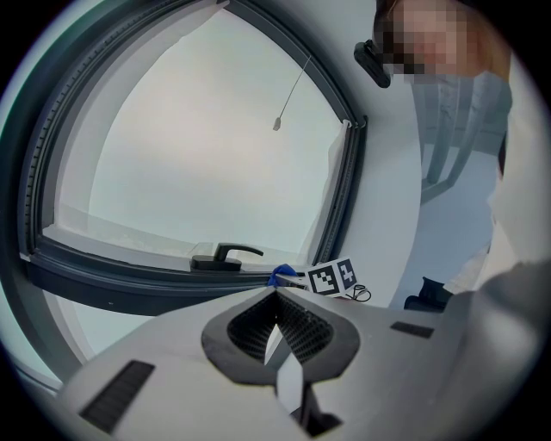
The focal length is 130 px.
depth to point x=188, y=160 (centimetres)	21.9
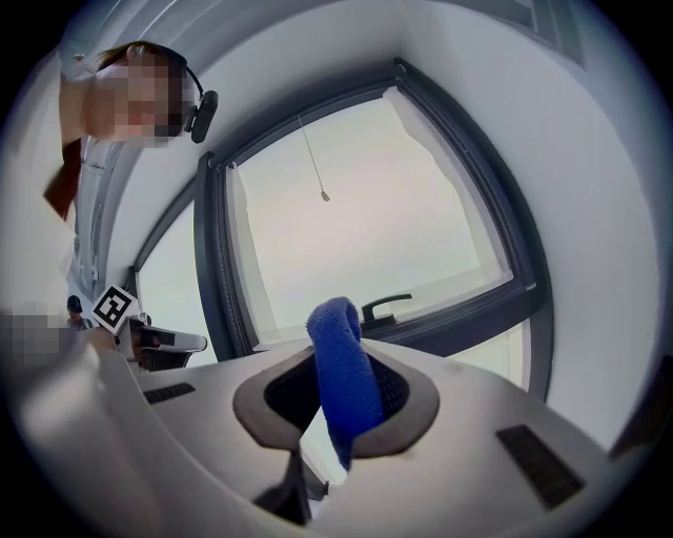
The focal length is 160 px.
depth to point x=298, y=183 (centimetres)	47.7
